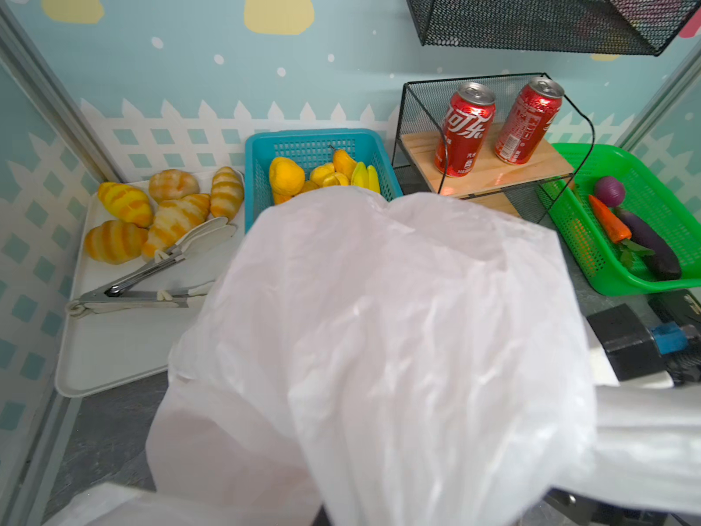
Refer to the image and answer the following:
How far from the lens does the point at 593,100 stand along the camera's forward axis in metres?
0.607

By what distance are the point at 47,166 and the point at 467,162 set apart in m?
0.658

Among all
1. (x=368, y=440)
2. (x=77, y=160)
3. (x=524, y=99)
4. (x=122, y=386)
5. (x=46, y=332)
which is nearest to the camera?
(x=368, y=440)

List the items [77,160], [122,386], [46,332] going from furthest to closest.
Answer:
[77,160] → [46,332] → [122,386]

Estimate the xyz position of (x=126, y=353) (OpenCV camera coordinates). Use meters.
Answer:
(-0.320, 0.121, 0.467)

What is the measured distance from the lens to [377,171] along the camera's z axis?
0.587 meters

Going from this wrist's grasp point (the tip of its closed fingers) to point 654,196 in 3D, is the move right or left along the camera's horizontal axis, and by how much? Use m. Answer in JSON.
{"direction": "right", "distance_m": 0.686}

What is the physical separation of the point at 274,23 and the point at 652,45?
569 millimetres

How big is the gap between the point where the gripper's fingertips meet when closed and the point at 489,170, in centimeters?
47.7

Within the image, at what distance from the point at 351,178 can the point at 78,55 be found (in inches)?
17.63

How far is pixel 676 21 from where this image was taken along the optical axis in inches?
13.42

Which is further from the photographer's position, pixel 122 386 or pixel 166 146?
pixel 166 146

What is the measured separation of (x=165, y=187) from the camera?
0.586m

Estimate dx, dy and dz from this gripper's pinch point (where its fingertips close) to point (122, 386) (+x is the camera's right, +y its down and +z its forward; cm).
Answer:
(-32.0, 11.0, 35.2)

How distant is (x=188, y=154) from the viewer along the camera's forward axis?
0.627 m

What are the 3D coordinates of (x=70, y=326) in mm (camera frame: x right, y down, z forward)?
(-404, 86, 479)

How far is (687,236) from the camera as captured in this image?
1.764ft

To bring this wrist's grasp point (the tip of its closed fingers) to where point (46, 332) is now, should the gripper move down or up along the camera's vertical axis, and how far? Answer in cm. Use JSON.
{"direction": "down", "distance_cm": 4.6}

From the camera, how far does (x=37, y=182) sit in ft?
1.633

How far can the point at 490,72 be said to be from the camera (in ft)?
1.788

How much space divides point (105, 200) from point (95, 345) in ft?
0.832

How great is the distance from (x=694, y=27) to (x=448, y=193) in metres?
0.636

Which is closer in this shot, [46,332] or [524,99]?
[524,99]

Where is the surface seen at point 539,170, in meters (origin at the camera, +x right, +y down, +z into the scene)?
(0.334, -0.153, 0.478)

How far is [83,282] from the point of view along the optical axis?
0.520 m

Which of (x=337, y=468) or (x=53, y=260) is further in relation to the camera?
(x=53, y=260)

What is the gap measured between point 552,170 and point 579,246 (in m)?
0.186
